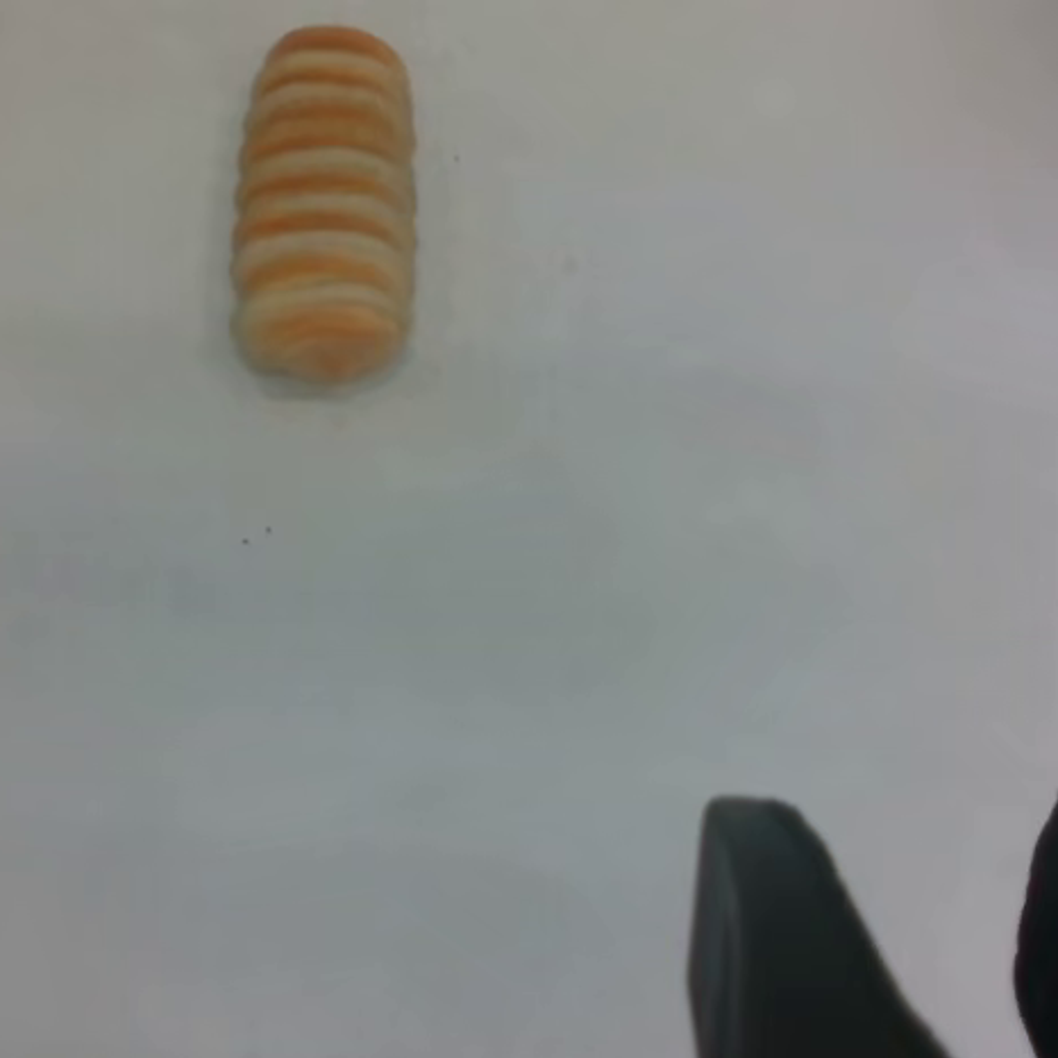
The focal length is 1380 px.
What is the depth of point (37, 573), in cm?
46.0
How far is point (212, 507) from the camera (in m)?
0.472
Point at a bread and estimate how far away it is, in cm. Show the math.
Location: (325, 191)
Edge pixels: (236, 200), (413, 209)
Size in pixels = √((413 - 236)² + (209 - 200)²) = 177 px
Real size ≈ 6.3 cm
Depth = focal length × real size / size in pixels = 1380 × 6.3 / 177 = 49.1 cm
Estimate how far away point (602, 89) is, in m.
0.560
